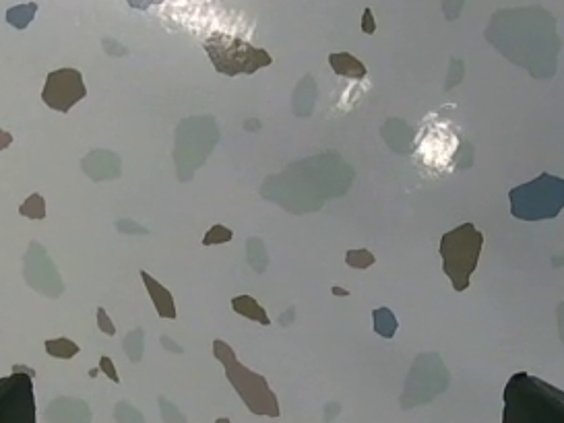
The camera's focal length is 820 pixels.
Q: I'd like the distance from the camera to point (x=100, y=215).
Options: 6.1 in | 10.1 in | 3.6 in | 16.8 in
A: 10.1 in
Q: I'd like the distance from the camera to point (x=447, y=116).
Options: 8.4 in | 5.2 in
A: 8.4 in
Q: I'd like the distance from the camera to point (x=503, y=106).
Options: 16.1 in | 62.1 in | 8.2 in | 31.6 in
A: 8.2 in
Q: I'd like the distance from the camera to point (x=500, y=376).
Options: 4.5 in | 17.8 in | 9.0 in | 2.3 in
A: 9.0 in
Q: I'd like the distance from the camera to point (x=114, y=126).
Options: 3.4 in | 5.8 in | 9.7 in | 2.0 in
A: 9.7 in
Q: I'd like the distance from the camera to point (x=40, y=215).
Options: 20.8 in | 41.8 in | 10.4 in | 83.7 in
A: 10.4 in
